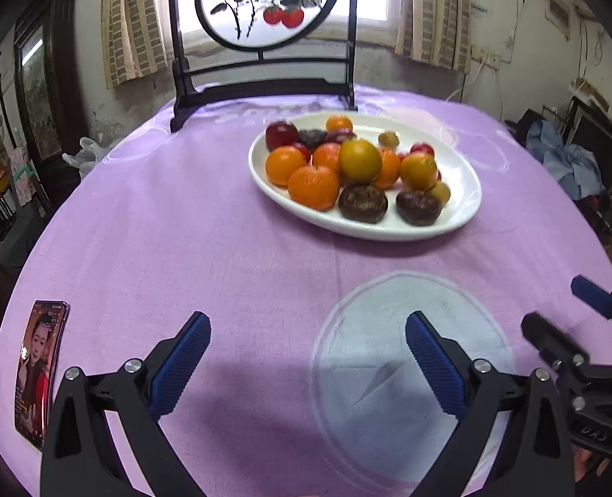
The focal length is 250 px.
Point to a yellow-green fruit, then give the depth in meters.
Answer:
[359,160], 0.192 meters

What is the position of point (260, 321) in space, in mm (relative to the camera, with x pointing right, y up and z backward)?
(-31, -49, -159)

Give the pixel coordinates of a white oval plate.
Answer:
[464, 211]

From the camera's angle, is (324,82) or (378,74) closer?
(324,82)

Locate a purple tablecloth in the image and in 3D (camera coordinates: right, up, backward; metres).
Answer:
[190, 232], at (-0.107, 0.015, -0.211)

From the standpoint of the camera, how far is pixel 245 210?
0.228 metres

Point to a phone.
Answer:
(40, 368)

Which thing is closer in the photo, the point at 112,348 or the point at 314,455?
the point at 314,455

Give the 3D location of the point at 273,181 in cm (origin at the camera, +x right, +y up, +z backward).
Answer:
(-2.9, 6.1, -21.9)

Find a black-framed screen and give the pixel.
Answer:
[267, 14]

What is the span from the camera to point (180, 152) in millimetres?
311

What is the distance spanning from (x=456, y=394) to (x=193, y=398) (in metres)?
0.143

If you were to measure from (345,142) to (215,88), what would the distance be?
15.39 inches

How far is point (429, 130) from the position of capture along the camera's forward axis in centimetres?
36.5

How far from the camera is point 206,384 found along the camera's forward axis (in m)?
0.129

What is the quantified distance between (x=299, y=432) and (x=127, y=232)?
0.241 m

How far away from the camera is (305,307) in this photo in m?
0.167

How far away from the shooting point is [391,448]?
10.1cm

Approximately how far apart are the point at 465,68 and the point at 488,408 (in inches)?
45.36

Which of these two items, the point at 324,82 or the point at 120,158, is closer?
the point at 120,158

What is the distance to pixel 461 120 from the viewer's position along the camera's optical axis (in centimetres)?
40.9

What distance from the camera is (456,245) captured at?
201 mm
